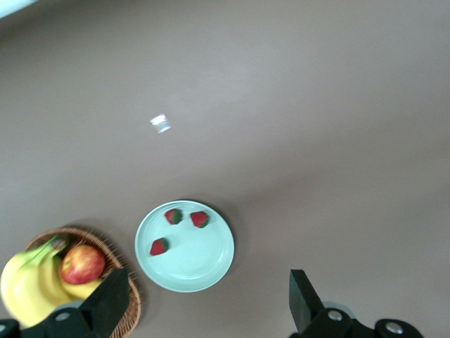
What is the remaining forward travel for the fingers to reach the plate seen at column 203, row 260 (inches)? 15.4
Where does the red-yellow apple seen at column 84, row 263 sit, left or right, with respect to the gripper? left
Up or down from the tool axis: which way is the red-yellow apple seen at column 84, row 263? down
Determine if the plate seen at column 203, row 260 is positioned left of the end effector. Yes
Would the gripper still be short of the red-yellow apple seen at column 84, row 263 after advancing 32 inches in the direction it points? No
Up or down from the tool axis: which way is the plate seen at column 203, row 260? down
